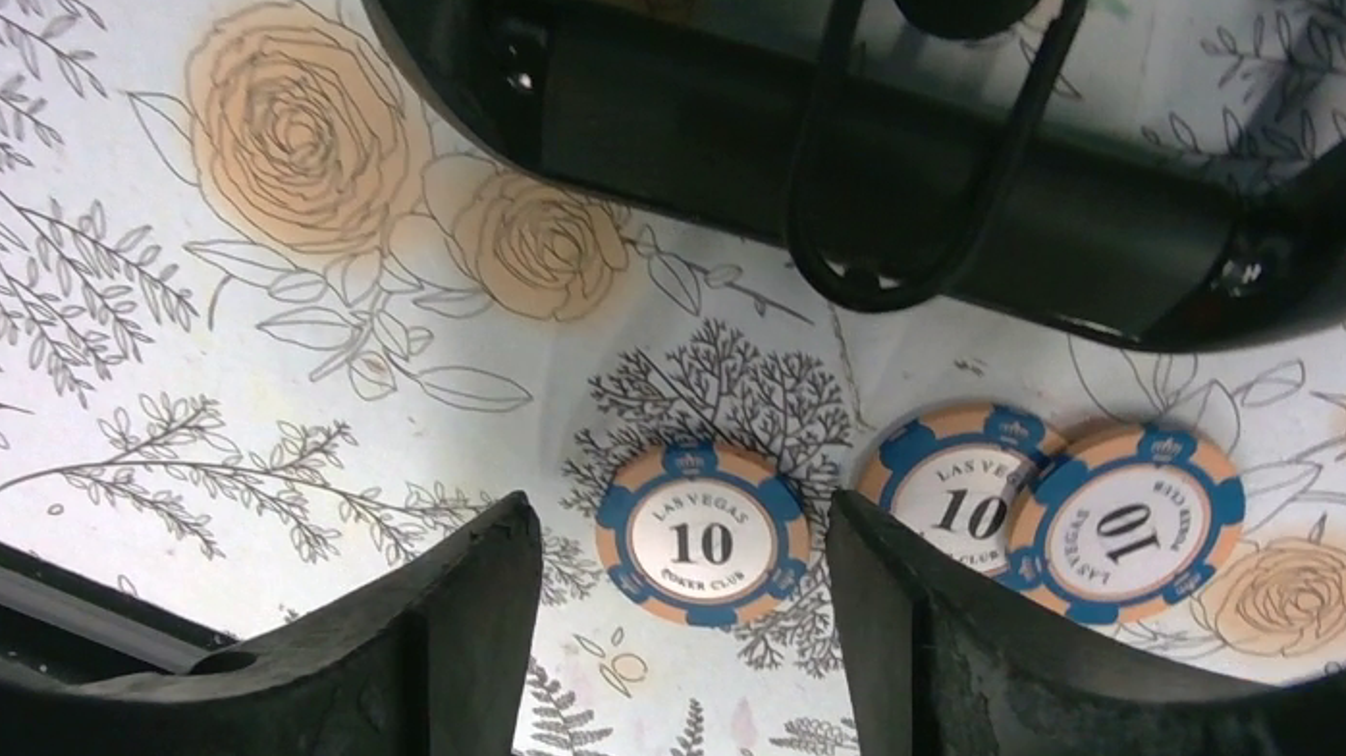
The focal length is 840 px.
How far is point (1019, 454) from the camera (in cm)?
14.1
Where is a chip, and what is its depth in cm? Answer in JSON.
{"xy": [700, 519], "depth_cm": 15.3}
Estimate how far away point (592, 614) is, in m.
0.169
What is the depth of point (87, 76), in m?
0.132
